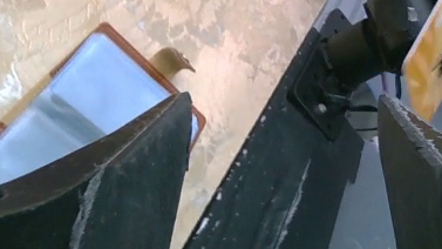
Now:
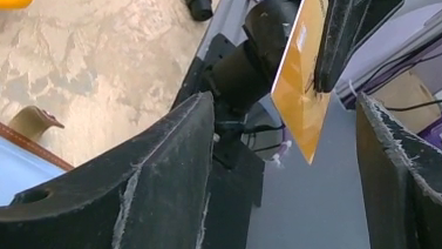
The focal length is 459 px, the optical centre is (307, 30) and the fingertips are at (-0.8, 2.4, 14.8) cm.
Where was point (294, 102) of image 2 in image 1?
[423, 76]
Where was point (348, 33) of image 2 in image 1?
out of view
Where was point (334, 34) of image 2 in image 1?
out of view
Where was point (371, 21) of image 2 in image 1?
out of view
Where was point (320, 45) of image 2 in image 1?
out of view
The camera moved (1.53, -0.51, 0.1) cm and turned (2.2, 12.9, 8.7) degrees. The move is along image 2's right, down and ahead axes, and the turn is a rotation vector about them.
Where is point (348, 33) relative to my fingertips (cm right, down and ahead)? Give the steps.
Same point in image 1: out of view, so can't triangulate
Depth ≈ 19.1 cm
Right of the camera = (x − centre x) × depth ÷ focal length = (348 − 307) × 19.1 ÷ 459 = 1.7 cm
Down from the camera = (y − centre y) × depth ÷ focal length = (33 − 30) × 19.1 ÷ 459 = 0.1 cm
From the fingertips = (right, down, depth) − fingertips = (1.7, 0.1, 19.1) − (-0.8, 2.4, 14.8) = (2.5, -2.3, 4.3) cm
Would closing now pinch that exact spot? no
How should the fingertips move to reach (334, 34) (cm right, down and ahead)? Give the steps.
Same point in image 1: out of view, so can't triangulate
Depth ≈ 18.4 cm
Right of the camera = (x − centre x) × depth ÷ focal length = (334 − 307) × 18.4 ÷ 459 = 1.1 cm
Down from the camera = (y − centre y) × depth ÷ focal length = (34 − 30) × 18.4 ÷ 459 = 0.2 cm
From the fingertips = (right, down, depth) − fingertips = (1.1, 0.2, 18.4) − (-0.8, 2.4, 14.8) = (1.9, -2.2, 3.6) cm
Would closing now pinch that exact spot? no
